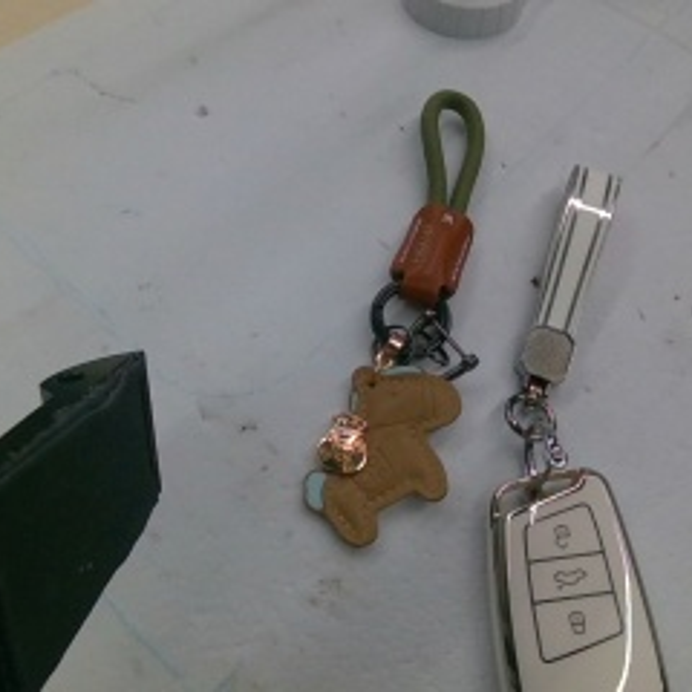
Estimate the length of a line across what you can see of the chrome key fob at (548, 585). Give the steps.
True span ≈ 3.9 cm
Opposite edges: (493, 591), (639, 576)
Span in pixels = √((639 − 493)² + (591 − 576)²) = 147 px
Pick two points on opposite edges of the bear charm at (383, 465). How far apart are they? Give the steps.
True span ≈ 5.6 cm
Opposite edges: (355, 543), (418, 369)
Span in pixels = √((418 − 355)² + (543 − 369)²) = 185 px
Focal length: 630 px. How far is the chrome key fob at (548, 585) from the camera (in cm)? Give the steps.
Distance = focal length × true span ÷ span in pixels = 630 × 3.9 ÷ 147 = 16.7 cm
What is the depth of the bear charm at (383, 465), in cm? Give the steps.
Distance = focal length × true span ÷ span in pixels = 630 × 5.6 ÷ 185 = 19.1 cm
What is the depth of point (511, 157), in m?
0.257
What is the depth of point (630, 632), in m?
0.159
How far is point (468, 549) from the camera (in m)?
0.182
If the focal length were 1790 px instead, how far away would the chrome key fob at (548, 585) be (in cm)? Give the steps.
Distance = focal length × true span ÷ span in pixels = 1790 × 3.9 ÷ 147 = 47.5 cm
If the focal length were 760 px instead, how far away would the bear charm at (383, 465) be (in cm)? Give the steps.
Distance = focal length × true span ÷ span in pixels = 760 × 5.6 ÷ 185 = 23.0 cm
